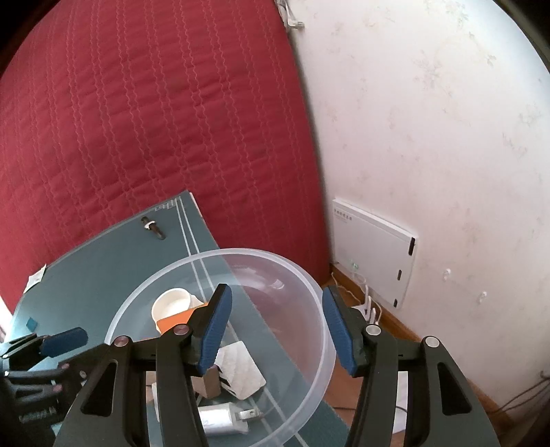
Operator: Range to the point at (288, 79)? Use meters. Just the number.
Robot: 0.623
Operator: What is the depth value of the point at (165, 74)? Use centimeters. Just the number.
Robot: 44.9
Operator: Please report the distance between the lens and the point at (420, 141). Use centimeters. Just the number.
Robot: 41.0
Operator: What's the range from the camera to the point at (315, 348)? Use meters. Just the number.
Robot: 0.145
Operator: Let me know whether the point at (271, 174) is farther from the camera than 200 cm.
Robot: no
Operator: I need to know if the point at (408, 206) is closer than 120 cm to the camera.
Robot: yes
